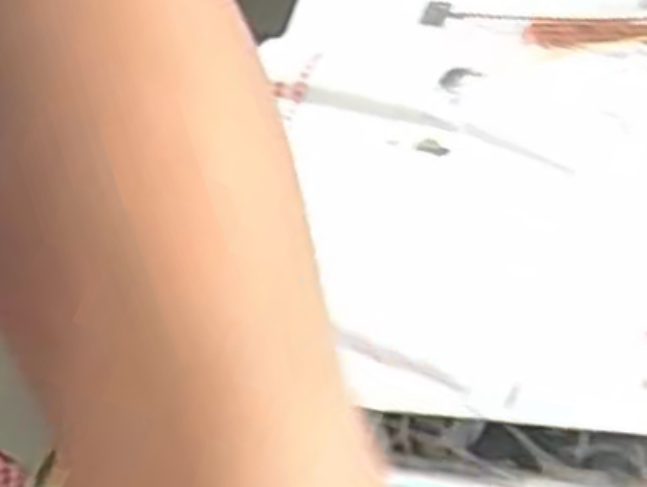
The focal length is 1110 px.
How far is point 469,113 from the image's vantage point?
0.402 metres

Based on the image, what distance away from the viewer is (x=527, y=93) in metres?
0.410

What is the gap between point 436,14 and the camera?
432 mm

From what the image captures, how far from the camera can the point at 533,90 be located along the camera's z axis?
411 millimetres

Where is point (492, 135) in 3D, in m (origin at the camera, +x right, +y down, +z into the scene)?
(0.061, -0.039, 0.400)

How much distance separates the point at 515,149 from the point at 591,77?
0.163ft

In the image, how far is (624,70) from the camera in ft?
1.385

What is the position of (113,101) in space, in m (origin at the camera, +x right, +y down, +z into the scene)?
(-0.037, -0.025, 0.206)

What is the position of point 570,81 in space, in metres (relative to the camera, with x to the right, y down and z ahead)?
(0.093, -0.061, 0.415)

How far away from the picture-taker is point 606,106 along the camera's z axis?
0.406 m

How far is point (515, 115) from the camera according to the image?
15.83 inches

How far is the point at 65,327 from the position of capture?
20.6 cm

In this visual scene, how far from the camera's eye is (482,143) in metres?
0.398
